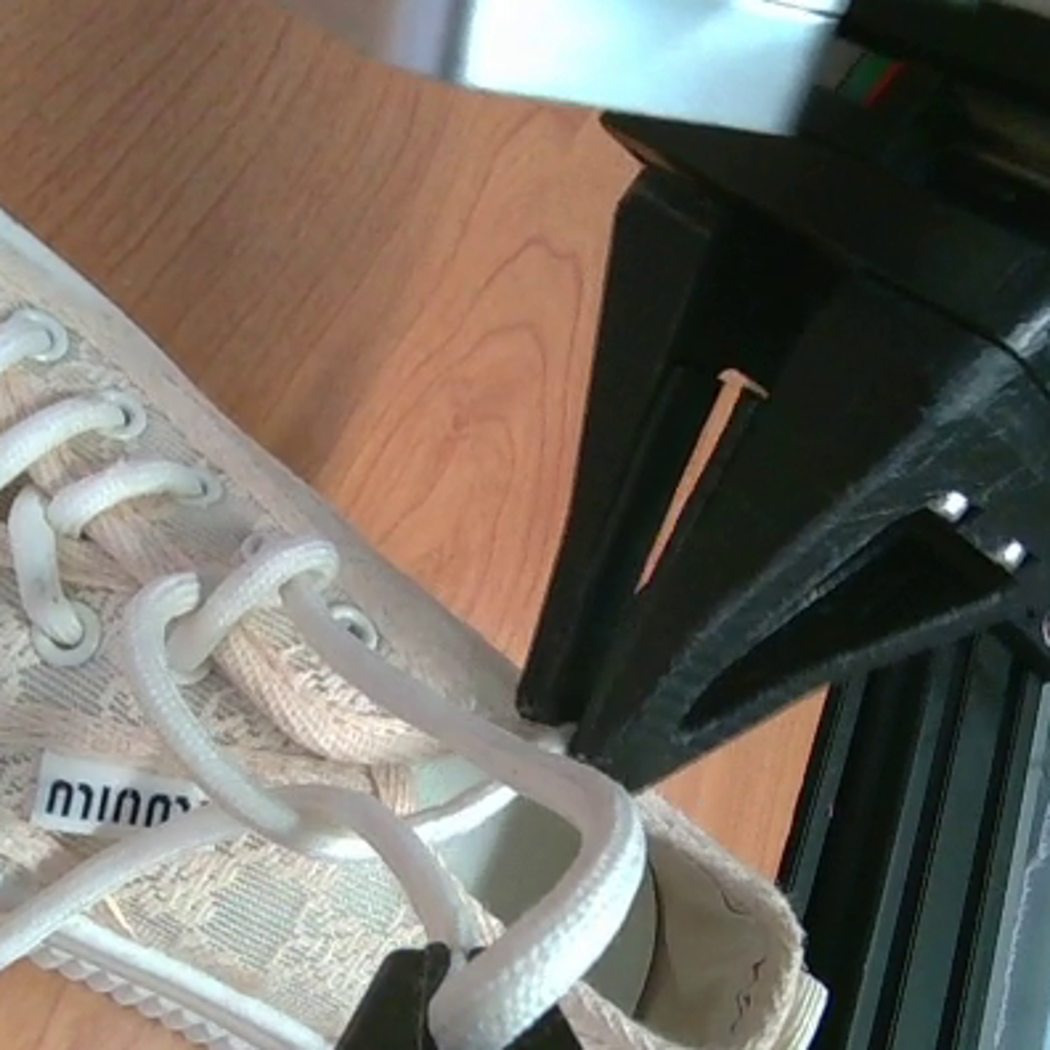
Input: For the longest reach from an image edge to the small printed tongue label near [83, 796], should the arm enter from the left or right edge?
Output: right
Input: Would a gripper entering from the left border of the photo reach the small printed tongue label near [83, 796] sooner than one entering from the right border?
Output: yes
